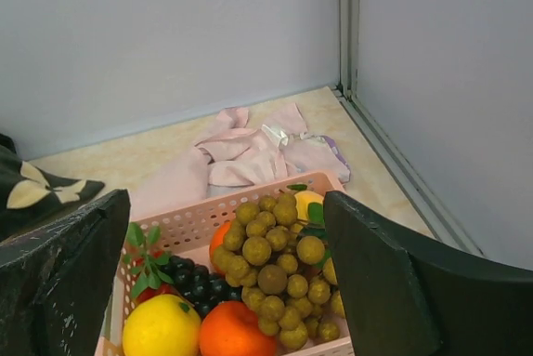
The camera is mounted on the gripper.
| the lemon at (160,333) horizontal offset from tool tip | 7.0 centimetres left. |
